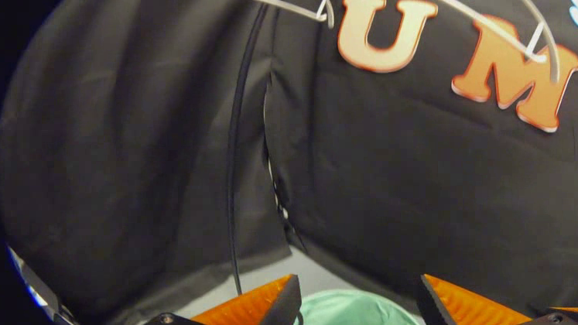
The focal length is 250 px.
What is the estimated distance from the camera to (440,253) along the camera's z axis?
67.9 cm

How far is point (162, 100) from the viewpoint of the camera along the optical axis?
63.7cm

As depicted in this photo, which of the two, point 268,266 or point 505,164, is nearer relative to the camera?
point 505,164

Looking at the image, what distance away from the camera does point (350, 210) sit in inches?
33.90

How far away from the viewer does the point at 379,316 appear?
0.535 m

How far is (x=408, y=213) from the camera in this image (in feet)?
2.360

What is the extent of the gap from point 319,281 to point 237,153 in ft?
2.258

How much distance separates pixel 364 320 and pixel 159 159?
0.803 m

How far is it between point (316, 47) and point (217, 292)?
1160 millimetres

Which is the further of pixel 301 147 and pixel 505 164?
pixel 301 147

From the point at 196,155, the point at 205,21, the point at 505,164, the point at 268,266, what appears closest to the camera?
the point at 505,164

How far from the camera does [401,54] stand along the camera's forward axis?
599 millimetres

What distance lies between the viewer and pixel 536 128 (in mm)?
400

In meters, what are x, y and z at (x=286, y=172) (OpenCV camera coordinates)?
(-0.010, 0.047, 1.002)

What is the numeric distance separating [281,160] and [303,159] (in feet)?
0.347

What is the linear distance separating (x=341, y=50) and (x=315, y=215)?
70.7 cm

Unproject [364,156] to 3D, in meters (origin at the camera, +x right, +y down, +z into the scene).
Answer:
(0.242, -0.022, 0.767)

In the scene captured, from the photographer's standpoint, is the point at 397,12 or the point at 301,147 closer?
the point at 397,12

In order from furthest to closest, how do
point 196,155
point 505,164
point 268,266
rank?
point 268,266, point 196,155, point 505,164

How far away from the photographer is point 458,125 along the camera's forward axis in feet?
1.812

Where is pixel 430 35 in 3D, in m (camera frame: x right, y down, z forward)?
(0.362, -0.419, 0.525)

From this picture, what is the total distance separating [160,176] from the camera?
2.356ft

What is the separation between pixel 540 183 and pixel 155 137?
3.714 ft
